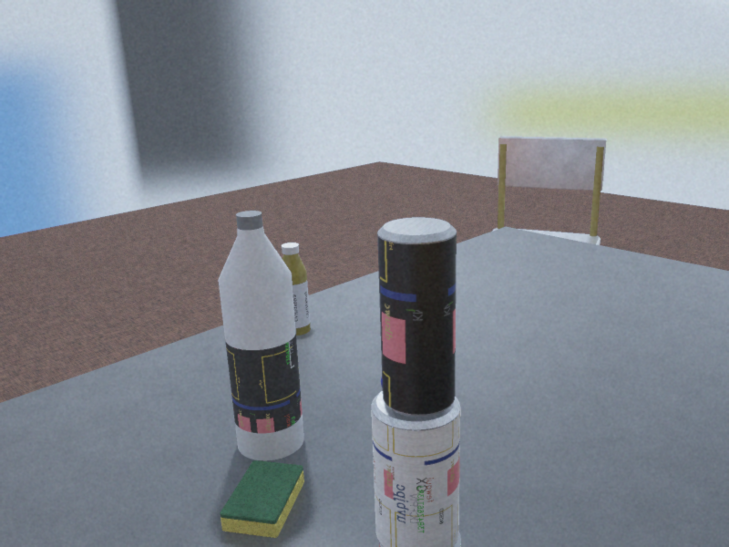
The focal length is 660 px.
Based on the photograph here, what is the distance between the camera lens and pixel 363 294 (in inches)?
54.20

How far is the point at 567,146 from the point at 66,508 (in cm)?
231.2

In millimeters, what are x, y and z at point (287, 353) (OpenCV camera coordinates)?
(-94, 98, 807)

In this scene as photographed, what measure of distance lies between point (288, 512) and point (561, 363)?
52.8cm

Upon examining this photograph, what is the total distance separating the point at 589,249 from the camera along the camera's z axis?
63.49 inches

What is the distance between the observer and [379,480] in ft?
1.615

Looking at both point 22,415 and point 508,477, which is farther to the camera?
point 22,415

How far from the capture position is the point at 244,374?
800 mm

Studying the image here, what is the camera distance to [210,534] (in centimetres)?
71.3

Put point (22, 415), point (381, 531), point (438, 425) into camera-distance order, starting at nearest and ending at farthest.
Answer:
point (438, 425), point (381, 531), point (22, 415)

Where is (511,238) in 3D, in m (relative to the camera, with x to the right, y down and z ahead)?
(0.385, -0.092, 1.725)

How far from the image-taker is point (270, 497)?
0.730 m

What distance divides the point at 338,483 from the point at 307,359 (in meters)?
0.338

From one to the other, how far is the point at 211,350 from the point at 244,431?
0.343 metres

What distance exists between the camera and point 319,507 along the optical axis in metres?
0.748

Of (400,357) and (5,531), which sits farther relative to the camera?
(5,531)

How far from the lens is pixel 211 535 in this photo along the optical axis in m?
0.711
